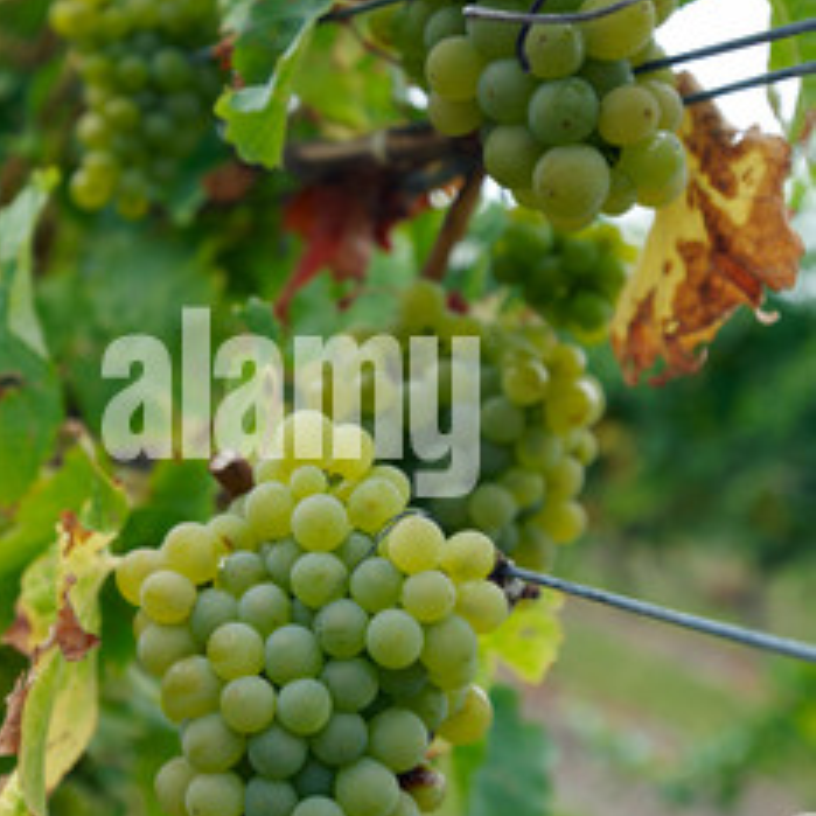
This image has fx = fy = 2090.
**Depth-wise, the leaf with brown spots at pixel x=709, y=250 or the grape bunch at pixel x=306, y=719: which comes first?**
grape bunch

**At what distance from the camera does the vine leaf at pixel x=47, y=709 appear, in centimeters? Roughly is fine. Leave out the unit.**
50

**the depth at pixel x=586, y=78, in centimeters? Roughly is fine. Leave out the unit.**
48

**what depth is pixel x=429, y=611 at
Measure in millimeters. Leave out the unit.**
464

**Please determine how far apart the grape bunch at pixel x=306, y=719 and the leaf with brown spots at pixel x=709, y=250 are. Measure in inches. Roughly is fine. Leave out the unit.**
7

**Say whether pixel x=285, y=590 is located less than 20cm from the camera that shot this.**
No

